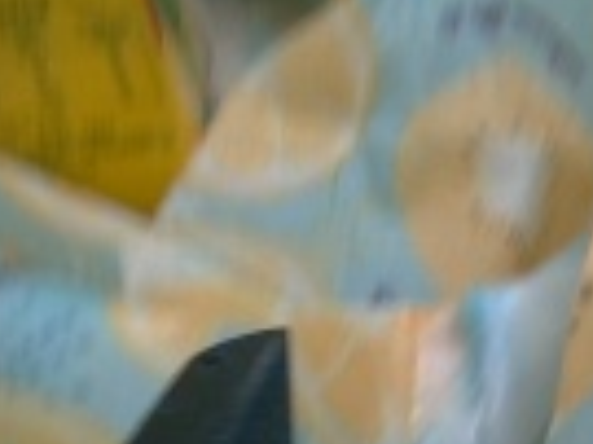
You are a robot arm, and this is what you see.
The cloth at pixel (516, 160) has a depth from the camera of 0.185 m.
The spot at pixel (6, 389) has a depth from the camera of 0.149 m.
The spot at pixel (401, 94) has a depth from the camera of 0.192 m.
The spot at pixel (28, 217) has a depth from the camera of 0.172 m.
